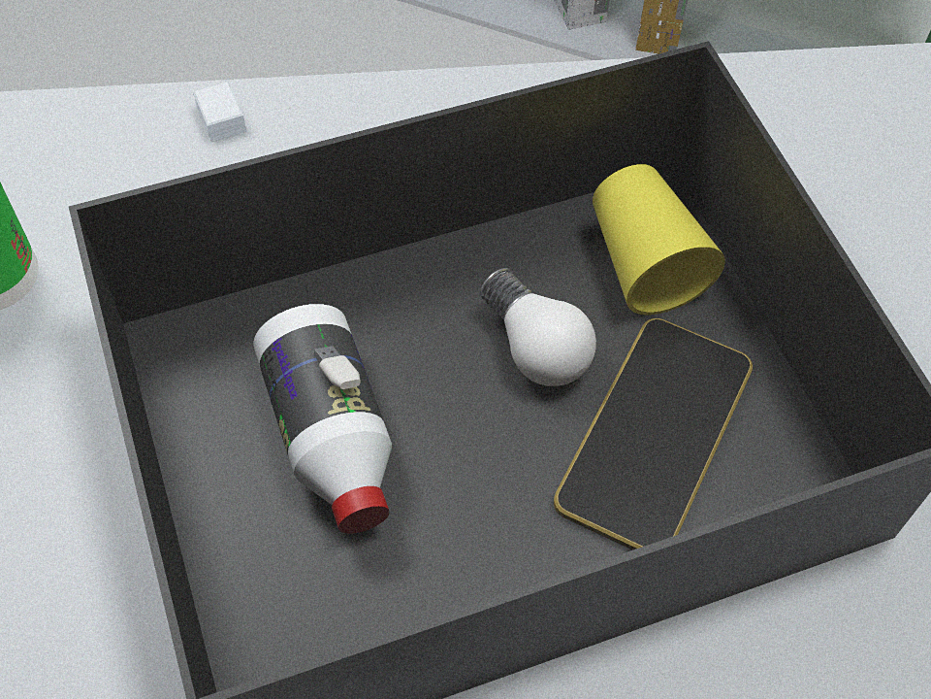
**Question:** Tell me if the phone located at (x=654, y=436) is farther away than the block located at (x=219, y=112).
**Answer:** nope

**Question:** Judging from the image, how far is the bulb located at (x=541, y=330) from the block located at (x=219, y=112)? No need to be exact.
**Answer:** ~30 cm

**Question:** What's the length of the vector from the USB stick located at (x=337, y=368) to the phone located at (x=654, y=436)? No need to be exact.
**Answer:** ~20 cm

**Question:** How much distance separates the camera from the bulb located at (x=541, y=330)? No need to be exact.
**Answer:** ~73 cm

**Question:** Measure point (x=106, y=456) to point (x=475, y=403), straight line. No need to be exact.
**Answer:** ~23 cm

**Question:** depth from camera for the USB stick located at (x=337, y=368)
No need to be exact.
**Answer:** ~69 cm

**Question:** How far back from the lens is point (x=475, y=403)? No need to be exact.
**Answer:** ~76 cm

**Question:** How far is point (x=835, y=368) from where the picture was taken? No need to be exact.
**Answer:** ~72 cm

